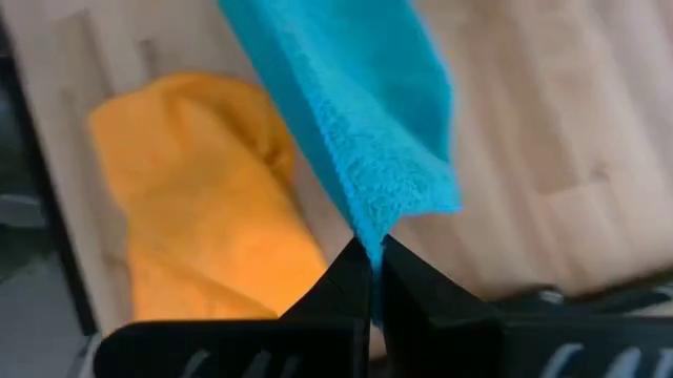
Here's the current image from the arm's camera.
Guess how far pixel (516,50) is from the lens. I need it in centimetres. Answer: 29.7 cm
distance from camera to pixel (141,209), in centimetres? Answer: 33.6 cm
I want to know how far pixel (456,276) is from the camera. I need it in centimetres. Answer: 30.5 cm
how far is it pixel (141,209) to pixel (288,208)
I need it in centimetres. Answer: 15.6 cm
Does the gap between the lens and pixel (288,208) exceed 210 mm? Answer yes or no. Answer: yes
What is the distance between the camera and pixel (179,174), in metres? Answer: 0.329 m
